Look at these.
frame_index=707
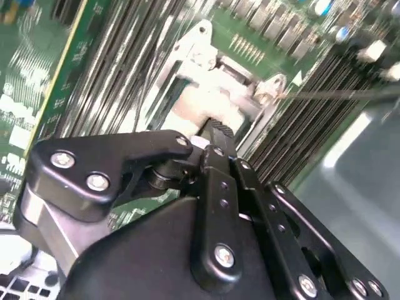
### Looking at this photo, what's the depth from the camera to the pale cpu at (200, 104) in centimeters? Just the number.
15.2

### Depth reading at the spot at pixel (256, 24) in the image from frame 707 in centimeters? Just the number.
14.0

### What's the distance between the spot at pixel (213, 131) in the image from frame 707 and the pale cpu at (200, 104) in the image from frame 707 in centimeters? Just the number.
1.9

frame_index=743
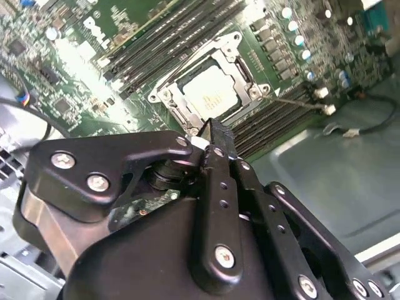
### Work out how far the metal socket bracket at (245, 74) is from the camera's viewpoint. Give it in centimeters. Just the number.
23.3

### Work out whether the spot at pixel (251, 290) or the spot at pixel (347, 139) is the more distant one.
spot at pixel (347, 139)

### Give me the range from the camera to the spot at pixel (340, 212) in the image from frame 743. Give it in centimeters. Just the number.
17.3

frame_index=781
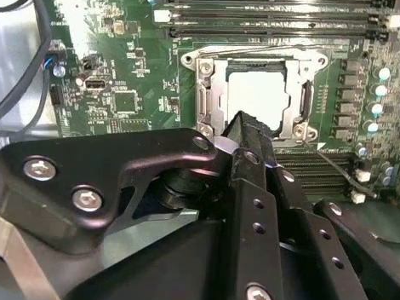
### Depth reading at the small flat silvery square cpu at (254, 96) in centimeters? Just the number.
23.8

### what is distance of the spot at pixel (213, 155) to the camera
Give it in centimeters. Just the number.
11.5

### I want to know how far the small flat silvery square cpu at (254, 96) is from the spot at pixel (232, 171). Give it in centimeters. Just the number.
13.4

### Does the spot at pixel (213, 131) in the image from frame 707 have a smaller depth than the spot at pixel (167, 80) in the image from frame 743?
yes

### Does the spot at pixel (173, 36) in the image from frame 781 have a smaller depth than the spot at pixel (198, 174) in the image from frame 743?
no

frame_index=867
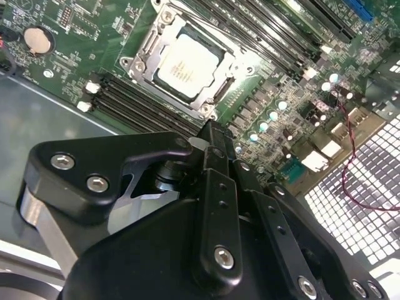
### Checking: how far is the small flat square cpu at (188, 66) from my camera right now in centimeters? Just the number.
21.2

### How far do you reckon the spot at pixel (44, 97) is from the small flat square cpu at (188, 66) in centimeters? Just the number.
13.5

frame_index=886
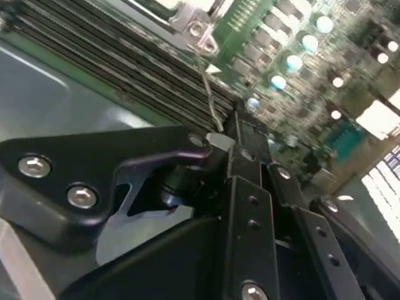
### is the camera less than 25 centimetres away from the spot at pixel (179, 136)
yes

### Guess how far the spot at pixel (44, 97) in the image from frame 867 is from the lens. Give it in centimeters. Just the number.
22.4

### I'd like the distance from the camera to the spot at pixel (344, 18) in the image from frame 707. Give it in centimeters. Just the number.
14.4

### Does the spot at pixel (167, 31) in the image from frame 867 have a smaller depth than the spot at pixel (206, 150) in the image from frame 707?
no

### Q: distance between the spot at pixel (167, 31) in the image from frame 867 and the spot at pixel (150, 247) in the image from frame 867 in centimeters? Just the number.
18.0

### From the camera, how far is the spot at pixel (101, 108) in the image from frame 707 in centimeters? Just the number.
15.4

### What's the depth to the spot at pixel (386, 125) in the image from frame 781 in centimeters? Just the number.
25.7

